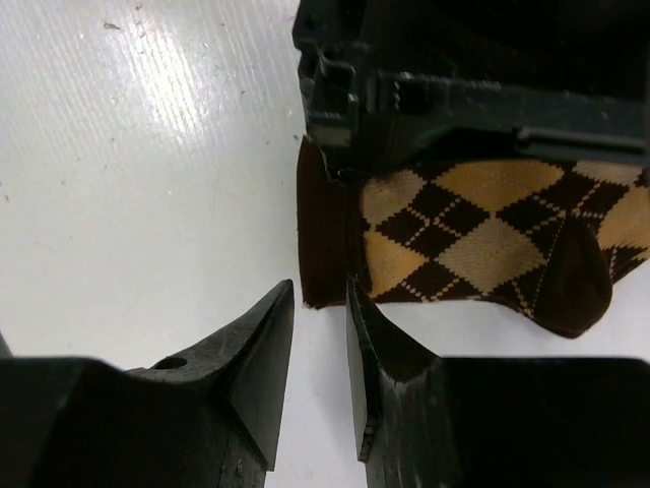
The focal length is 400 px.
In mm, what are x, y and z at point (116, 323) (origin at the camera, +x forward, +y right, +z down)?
(200, -110, 41)

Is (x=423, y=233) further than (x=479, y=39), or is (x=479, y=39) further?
(x=423, y=233)

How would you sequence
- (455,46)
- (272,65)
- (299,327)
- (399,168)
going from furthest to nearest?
(299,327)
(272,65)
(399,168)
(455,46)

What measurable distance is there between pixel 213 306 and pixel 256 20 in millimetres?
135

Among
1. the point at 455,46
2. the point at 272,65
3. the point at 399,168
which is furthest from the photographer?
the point at 272,65

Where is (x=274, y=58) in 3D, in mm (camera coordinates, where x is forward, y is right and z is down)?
(179, -26, -82)

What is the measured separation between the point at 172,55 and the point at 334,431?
20.4 cm

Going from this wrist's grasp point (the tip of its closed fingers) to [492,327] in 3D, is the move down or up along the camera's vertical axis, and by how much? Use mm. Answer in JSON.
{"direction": "down", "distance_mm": 27}

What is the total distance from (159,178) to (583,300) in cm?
20.2

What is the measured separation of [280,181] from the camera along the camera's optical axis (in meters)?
0.189

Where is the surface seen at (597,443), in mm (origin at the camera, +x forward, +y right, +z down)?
(30, 20, 15)

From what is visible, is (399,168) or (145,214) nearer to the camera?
(399,168)

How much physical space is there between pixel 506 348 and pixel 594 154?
5.77 inches

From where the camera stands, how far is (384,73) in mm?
74

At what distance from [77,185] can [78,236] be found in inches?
0.96

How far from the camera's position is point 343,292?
0.191m

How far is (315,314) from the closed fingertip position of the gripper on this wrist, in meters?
0.057

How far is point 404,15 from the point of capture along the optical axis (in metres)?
0.075

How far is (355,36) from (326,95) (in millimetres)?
13

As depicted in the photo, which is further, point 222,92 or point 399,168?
point 222,92

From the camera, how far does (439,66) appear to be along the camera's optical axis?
73mm

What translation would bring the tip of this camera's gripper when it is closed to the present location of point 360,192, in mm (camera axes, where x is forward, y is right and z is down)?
(33, 18, -41)

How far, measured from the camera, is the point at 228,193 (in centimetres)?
18.9

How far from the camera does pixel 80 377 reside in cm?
3.4

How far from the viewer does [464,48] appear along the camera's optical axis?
2.89 inches

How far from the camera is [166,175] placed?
187mm

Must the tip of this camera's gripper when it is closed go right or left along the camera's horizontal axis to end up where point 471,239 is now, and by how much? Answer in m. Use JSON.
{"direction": "right", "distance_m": 0.072}
